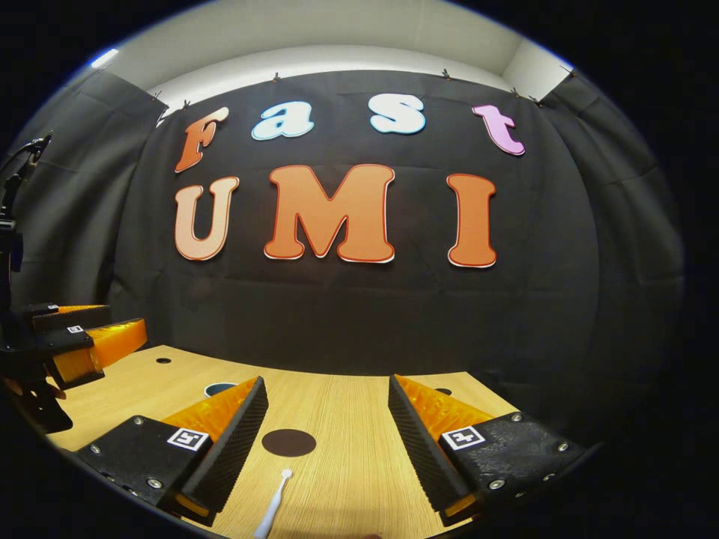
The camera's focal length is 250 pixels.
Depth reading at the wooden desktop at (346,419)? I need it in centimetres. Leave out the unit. 37.3
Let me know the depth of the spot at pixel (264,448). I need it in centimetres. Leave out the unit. 24.2
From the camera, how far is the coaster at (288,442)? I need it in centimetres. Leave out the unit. 27.0
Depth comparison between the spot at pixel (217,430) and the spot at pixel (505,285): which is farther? spot at pixel (505,285)
